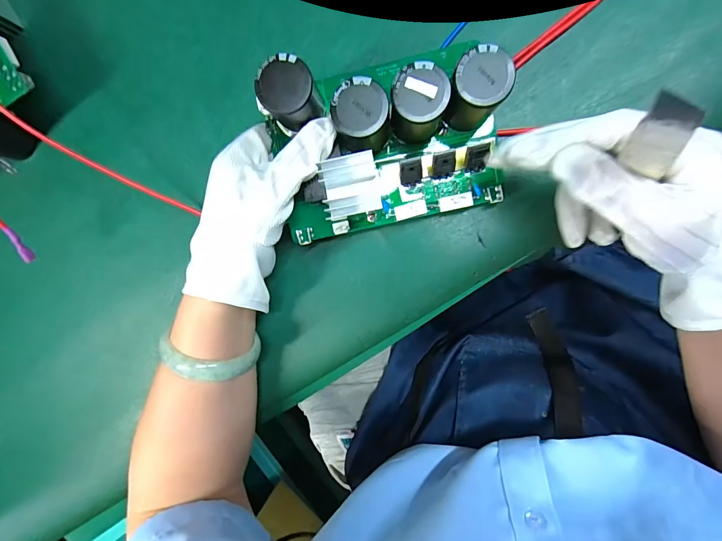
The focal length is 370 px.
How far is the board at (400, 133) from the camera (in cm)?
24.4
